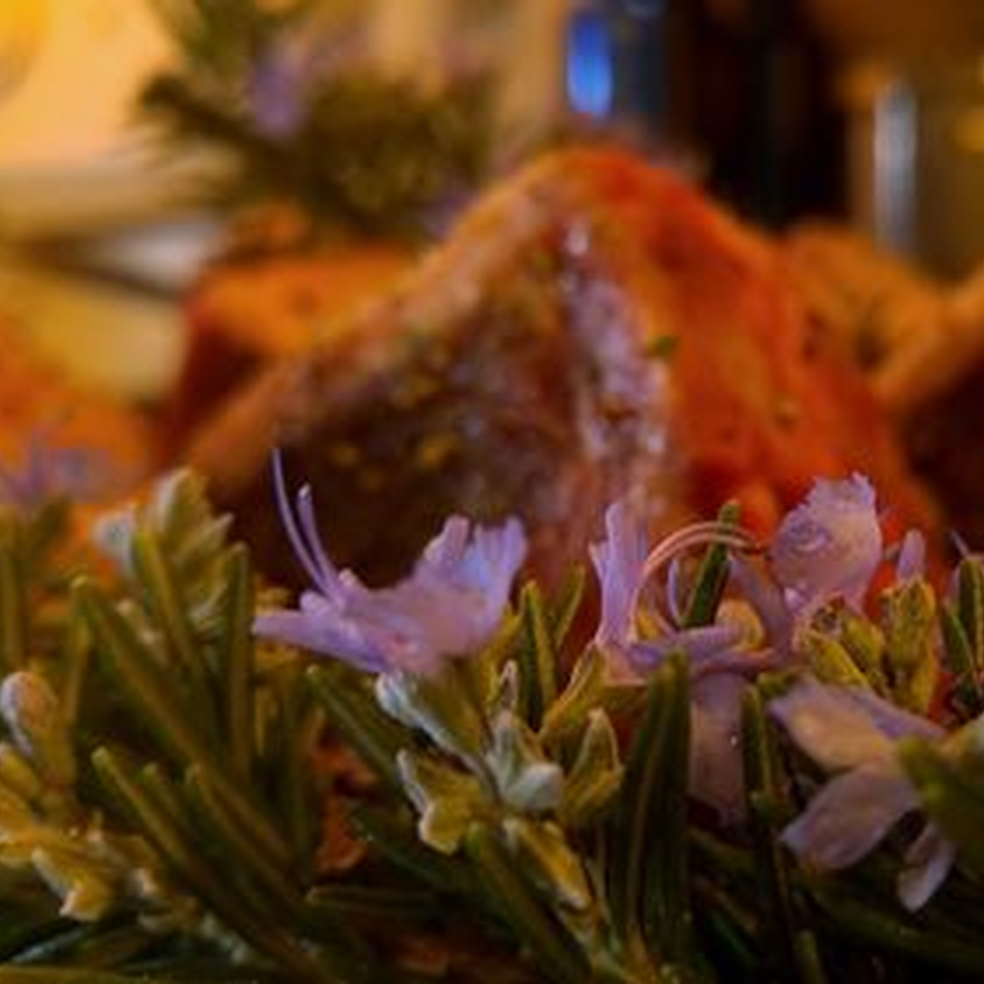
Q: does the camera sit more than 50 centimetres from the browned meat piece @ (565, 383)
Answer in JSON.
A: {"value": false}
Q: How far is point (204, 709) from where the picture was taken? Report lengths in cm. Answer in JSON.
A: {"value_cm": 23.1}
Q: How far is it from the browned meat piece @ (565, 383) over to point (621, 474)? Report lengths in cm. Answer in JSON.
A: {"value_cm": 1.5}
